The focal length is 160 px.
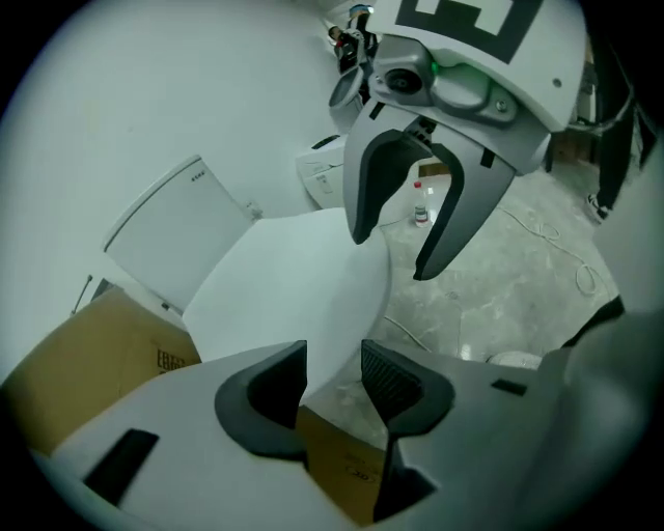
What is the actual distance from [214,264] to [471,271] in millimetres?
812

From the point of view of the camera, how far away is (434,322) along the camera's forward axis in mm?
417

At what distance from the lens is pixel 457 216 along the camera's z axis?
7.4 centimetres

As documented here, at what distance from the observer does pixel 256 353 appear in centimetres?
6.6

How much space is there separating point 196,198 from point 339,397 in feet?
2.277

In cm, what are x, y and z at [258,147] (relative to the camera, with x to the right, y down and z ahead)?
(-36.6, -57.6, 62.2)

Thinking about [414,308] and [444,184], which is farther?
[444,184]

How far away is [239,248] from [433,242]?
1.367ft

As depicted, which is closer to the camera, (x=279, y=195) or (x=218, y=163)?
(x=218, y=163)

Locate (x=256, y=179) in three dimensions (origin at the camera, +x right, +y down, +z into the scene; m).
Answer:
(-0.365, -0.405, 0.651)

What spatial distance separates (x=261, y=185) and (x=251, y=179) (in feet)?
0.186

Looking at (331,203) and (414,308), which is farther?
(331,203)

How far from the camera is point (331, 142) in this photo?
2.269 feet

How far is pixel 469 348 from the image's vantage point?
1.040 feet

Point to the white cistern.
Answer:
(176, 238)

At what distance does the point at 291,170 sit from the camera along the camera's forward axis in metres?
0.788

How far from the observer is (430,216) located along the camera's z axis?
0.709 meters

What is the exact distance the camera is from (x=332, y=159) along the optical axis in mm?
623
